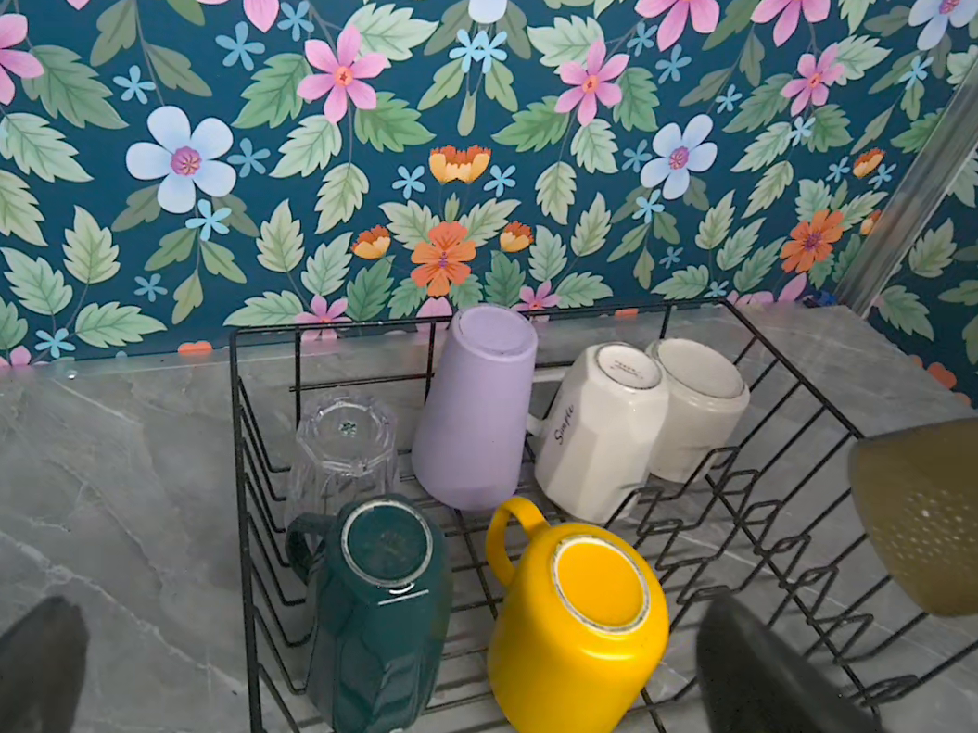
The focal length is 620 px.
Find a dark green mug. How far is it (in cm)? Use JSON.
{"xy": [375, 562], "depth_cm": 30.5}
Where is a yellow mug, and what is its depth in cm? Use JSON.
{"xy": [579, 639], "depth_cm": 30.7}
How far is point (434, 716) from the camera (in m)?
0.380
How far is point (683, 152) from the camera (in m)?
0.655
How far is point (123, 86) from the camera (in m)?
0.477
